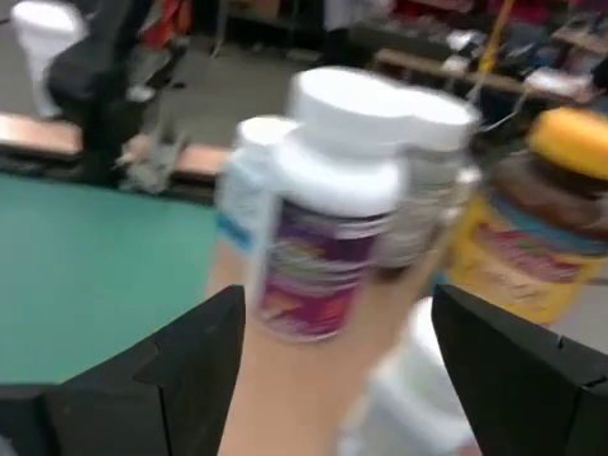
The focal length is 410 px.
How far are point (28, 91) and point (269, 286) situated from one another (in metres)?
2.898

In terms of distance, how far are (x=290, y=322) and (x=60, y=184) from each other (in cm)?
43.7

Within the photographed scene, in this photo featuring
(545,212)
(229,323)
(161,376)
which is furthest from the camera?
(545,212)

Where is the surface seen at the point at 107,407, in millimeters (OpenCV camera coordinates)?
(-22, 20, 45)

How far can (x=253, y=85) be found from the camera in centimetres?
345.3

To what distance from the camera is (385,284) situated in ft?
0.889

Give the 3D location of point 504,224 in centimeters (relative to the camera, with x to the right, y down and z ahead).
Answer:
(9.6, -0.1, 19.7)

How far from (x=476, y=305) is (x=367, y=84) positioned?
0.123m

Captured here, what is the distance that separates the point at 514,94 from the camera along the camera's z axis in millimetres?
2312

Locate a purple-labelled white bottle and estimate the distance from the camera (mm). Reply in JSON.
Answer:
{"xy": [327, 202], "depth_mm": 160}

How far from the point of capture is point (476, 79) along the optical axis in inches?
80.72

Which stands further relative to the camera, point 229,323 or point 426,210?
point 426,210

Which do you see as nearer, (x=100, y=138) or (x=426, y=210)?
(x=426, y=210)

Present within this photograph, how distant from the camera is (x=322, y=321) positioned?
209 millimetres

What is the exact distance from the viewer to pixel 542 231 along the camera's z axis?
0.618ft

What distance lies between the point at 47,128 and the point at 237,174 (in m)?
0.518

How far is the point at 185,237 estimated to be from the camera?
0.486 meters

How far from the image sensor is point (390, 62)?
81.90 inches
